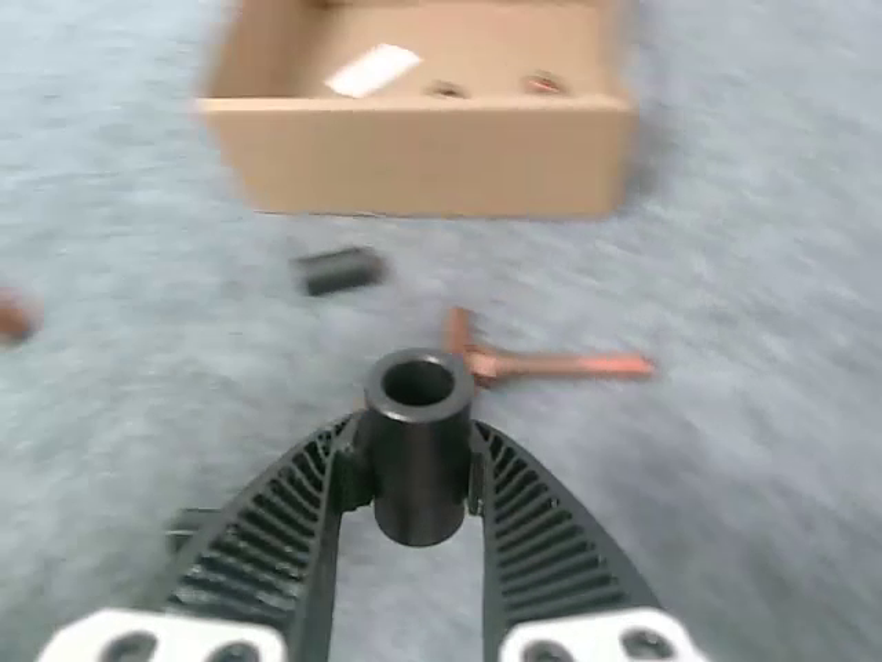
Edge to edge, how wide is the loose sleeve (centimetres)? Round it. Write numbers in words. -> Two centimetres
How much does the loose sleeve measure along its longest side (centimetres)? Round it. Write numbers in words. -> Four centimetres
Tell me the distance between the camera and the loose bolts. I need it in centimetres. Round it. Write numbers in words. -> Twenty-six centimetres
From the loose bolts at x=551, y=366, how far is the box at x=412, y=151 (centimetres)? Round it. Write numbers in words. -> Eleven centimetres
